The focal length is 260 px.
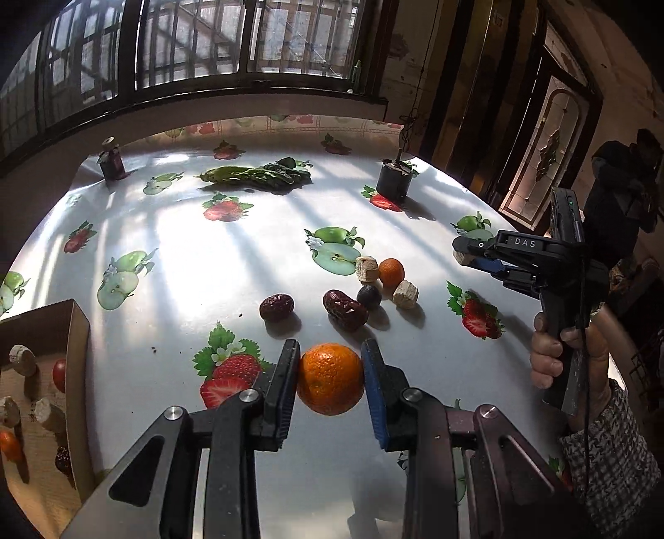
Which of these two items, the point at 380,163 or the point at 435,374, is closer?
the point at 435,374

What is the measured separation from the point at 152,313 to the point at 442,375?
28.0 centimetres

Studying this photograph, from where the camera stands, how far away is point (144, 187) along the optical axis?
0.363 m

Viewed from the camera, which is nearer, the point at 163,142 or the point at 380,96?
the point at 163,142

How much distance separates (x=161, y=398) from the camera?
15.1 centimetres

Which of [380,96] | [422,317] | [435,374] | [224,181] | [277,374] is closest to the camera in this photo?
[277,374]

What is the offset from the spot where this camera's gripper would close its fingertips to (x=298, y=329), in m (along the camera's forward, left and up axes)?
(0.090, 0.028, -0.010)

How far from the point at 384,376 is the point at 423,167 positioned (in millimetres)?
578

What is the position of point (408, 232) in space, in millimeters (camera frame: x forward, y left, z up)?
(359, -114, 68)

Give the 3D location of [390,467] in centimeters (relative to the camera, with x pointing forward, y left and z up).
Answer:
(14.6, -4.3, -13.7)

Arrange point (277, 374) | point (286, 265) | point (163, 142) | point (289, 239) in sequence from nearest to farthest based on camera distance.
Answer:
point (277, 374)
point (286, 265)
point (289, 239)
point (163, 142)

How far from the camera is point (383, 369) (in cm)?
9.8

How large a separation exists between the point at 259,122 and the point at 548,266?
0.620 metres

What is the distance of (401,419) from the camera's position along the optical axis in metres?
0.073

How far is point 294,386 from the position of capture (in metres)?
0.100

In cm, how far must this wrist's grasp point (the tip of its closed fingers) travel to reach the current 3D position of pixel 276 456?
9.7

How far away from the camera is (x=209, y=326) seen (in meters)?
0.206

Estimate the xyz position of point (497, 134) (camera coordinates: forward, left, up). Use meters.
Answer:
(1.081, -0.977, 0.854)

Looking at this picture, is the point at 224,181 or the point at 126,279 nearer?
the point at 126,279

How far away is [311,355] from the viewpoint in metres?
0.113

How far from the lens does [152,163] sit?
0.436 metres

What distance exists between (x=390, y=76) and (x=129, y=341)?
1520mm

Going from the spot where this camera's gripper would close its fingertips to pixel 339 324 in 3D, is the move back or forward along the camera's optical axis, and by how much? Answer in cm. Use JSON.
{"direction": "forward", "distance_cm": 10.0}

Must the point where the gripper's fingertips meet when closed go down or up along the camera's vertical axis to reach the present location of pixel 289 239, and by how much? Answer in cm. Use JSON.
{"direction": "up", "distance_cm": 8.4}

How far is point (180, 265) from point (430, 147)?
1.432 m

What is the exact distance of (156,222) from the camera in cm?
29.5

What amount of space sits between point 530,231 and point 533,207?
274 millimetres
